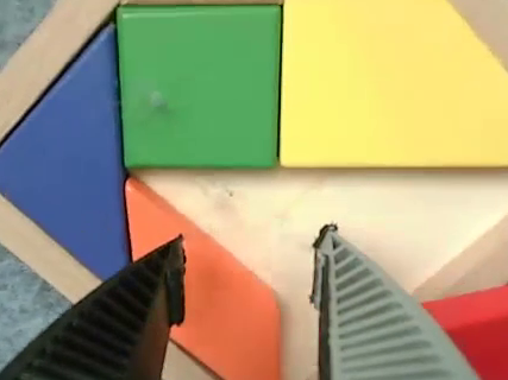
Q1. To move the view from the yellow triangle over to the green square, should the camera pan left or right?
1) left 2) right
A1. 1

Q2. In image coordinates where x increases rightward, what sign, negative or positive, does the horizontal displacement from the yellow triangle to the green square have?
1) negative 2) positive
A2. 1

